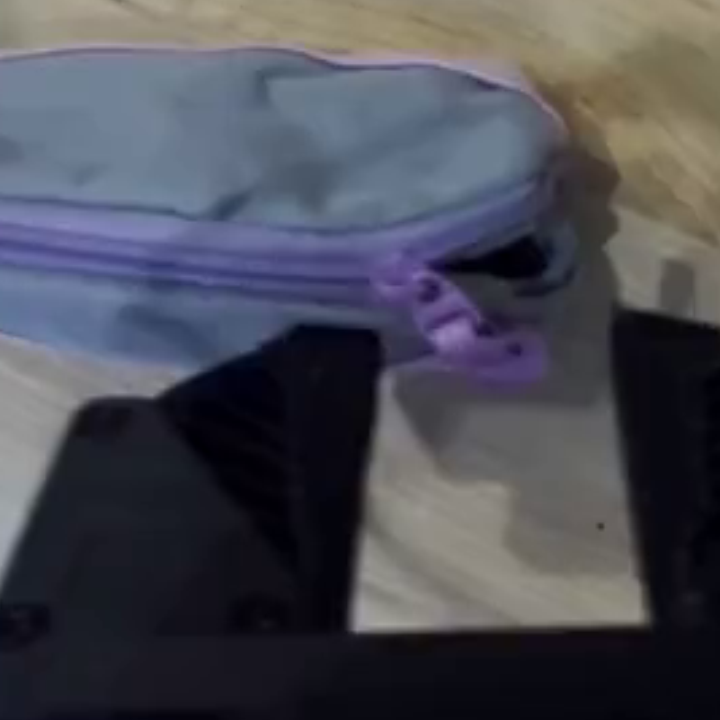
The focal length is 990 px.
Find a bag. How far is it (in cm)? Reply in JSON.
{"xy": [138, 203], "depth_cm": 18.5}
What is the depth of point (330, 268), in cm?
18.2
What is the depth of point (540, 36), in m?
0.26
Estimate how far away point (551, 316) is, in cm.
27.2
